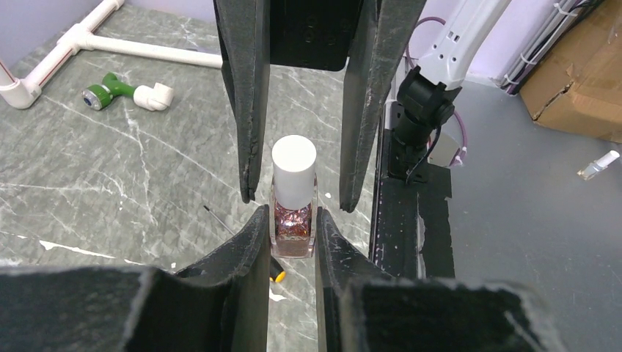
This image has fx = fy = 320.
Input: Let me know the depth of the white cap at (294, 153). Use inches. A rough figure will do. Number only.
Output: 4
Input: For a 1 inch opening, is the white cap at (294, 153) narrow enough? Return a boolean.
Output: True
